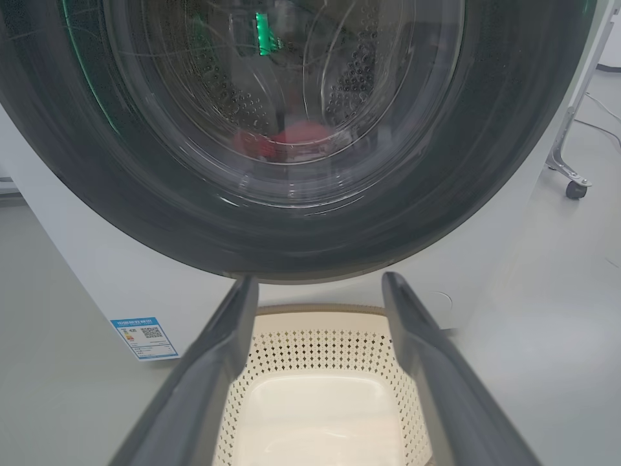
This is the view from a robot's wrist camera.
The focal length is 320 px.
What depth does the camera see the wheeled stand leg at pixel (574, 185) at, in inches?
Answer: about 34.6in
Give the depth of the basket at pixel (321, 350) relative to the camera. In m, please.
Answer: about 0.456m
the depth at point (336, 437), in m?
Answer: about 0.415m
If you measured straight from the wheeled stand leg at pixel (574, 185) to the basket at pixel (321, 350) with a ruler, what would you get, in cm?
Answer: about 91.2cm
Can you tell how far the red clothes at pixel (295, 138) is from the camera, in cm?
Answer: about 37.1cm
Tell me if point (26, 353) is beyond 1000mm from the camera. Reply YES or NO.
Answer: NO
